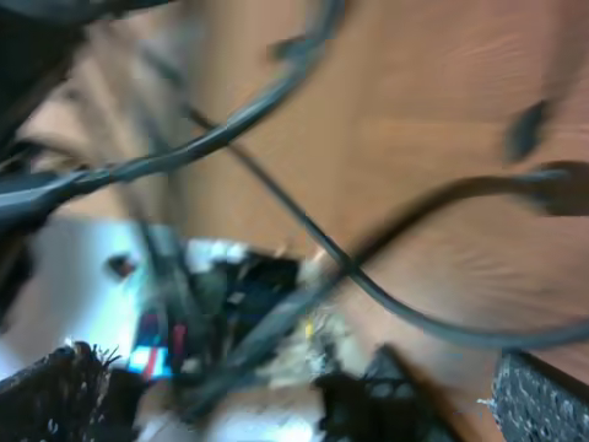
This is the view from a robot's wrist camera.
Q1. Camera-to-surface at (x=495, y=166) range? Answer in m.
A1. around 0.497m

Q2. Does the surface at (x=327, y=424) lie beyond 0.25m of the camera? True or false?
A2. true

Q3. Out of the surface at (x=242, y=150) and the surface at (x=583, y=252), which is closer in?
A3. the surface at (x=583, y=252)

